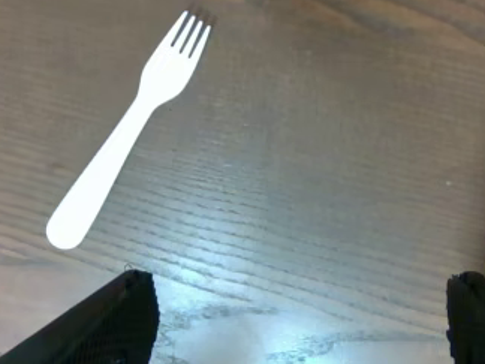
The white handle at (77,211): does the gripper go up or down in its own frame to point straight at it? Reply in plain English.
For pointing at the white handle at (77,211), the required vertical shift in the tool frame is down.
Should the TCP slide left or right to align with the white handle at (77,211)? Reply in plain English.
Relative to my fingers, the white handle at (77,211) is on my left.
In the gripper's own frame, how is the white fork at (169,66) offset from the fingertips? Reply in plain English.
In the tool frame, the offset from the fingertips to the white fork at (169,66) is 7.5 centimetres to the left, 2.5 centimetres down and 20.6 centimetres forward.
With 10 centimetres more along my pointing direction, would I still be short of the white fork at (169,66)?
Yes.
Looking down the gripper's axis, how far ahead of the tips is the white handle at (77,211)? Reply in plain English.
Moving straight along its axis, the tool tip reaches the level of the white handle at (77,211) after 17.0 centimetres.
